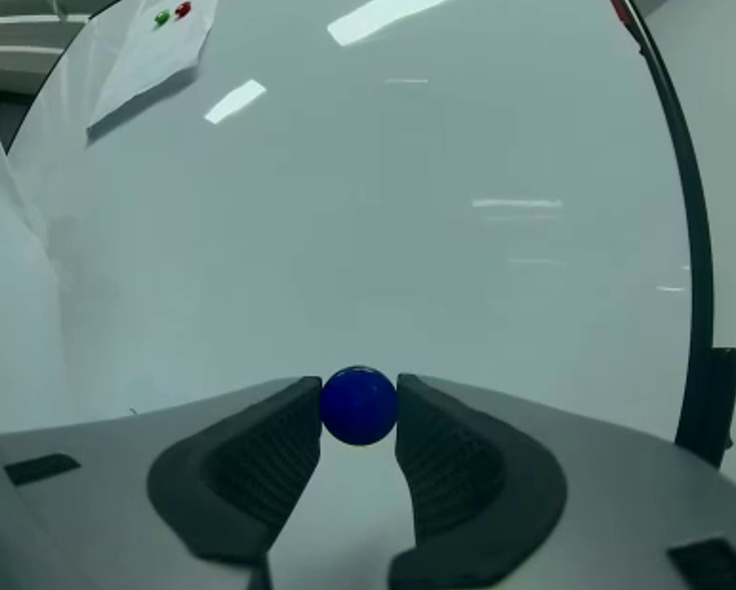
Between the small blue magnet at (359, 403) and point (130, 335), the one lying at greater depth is point (130, 335).
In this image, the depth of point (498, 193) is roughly 15 centimetres.
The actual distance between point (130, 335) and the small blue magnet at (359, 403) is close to 21 centimetres.
